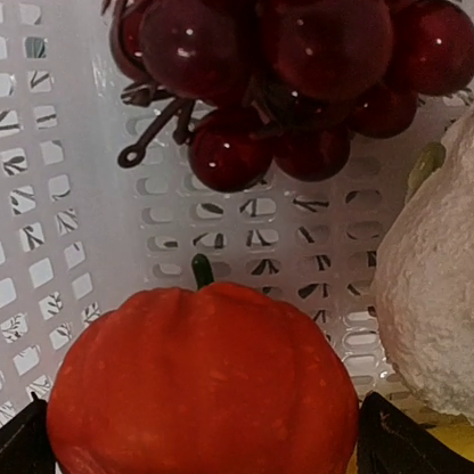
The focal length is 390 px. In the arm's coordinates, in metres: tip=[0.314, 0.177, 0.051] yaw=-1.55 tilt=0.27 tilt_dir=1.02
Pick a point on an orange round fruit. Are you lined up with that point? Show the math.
Orange round fruit: pixel (204, 390)
Going straight down, the gripper lands at: (231, 334)
Gap right in the image ≈ 0.004 m
Gap up in the image ≈ 0.025 m (measured parallel to the ground, though from here the point appears below the landing spot)
Image right, in the arm's axes = (cos(yaw), sin(yaw)) = (cos(-1.55), sin(-1.55)) = (0.021, -1.000)
Image up, in the arm's axes = (-sin(yaw), cos(yaw)) = (1.000, 0.021)
Move = gap right × image right + gap up × image up = 0.004 × (0.021, -1.000) + 0.025 × (1.000, 0.021) = (0.025, -0.003) m
Goal = tip + move = (0.314, 0.177) + (0.025, -0.003) = (0.339, 0.174) m
Length of the move = √(0.025² + (-0.003)²) = 0.025 m
Lined up (within 0.02 m)? 0.025 ≥ 0.02, so no
